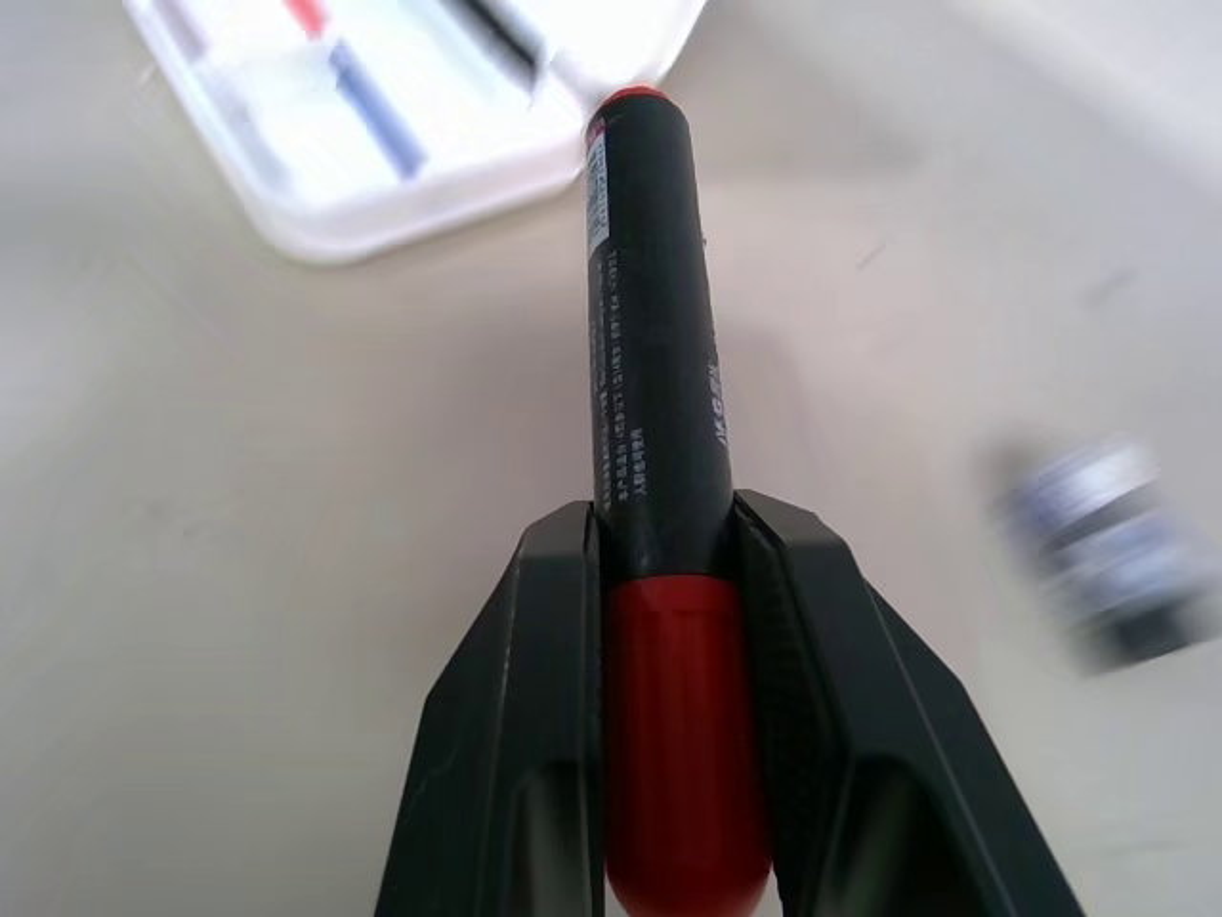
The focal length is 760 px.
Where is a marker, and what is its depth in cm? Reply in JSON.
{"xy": [684, 801], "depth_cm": 6.9}
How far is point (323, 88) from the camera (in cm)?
17.9
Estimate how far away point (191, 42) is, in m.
0.180
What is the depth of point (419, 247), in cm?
16.8
